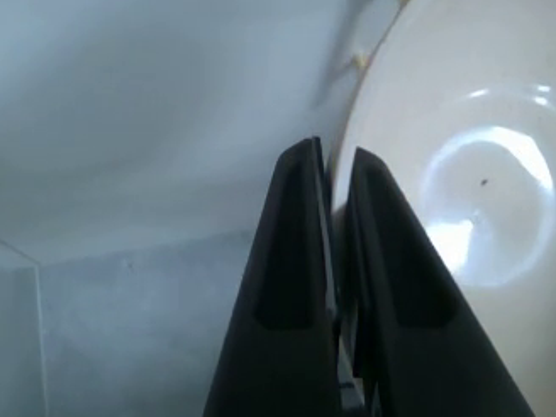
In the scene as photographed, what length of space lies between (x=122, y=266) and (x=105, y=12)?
63.5cm

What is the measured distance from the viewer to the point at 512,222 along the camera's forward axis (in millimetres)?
174

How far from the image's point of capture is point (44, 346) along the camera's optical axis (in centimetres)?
83.3

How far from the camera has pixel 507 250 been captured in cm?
17.4

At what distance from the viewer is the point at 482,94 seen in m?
0.163

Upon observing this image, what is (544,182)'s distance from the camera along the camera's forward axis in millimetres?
174

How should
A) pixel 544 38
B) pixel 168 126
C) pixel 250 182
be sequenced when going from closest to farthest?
pixel 544 38 → pixel 168 126 → pixel 250 182

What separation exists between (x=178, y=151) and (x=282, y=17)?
0.620 feet

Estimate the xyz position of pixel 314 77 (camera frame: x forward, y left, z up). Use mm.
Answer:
(389, -26, 94)

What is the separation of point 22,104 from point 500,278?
1.028 feet

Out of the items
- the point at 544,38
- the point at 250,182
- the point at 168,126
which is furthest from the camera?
the point at 250,182

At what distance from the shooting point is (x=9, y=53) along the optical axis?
1.004 ft

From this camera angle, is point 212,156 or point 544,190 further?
point 212,156

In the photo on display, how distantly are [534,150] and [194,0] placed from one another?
0.194 meters

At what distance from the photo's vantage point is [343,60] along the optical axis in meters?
0.377

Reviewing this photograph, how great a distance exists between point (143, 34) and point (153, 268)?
0.613 m

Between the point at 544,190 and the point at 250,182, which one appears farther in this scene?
the point at 250,182

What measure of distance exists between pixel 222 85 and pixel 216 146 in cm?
10.5

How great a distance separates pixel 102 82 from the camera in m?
0.349

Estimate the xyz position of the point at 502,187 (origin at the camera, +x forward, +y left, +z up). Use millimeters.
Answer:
(172, -71, 7)

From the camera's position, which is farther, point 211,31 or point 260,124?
point 260,124

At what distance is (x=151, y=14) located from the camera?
29.4 cm

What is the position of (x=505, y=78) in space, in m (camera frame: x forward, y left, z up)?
(0.162, -0.068, 0.039)
